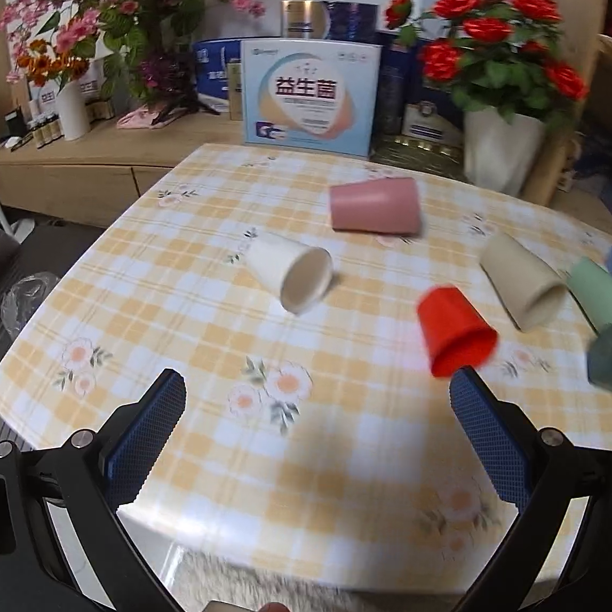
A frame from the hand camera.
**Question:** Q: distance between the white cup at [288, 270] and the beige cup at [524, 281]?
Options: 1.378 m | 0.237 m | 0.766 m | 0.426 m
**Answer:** 0.237 m

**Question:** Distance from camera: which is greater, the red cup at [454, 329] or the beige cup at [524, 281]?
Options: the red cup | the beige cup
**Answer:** the beige cup

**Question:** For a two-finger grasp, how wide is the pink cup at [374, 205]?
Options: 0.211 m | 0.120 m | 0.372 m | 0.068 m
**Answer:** 0.068 m

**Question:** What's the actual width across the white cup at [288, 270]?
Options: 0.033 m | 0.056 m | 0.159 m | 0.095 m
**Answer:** 0.056 m

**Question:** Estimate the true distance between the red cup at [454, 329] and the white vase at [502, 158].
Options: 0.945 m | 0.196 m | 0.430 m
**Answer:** 0.430 m

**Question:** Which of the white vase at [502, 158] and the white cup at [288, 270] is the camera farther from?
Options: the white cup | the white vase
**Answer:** the white vase

